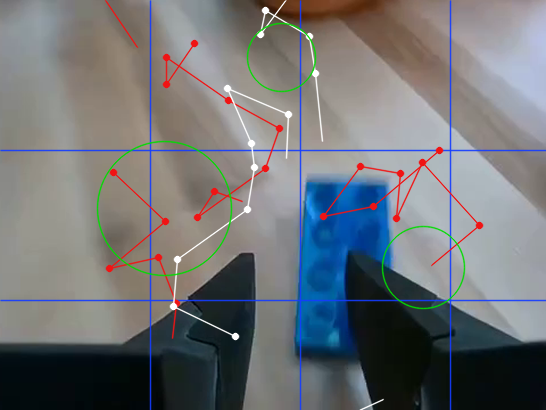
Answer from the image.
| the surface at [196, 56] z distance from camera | 9 inches |
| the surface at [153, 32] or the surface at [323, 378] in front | the surface at [323, 378] |
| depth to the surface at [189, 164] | 7 inches |
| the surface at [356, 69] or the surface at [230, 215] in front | the surface at [230, 215] |
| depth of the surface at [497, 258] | 6 inches |
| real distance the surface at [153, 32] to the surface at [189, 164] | 5 inches |
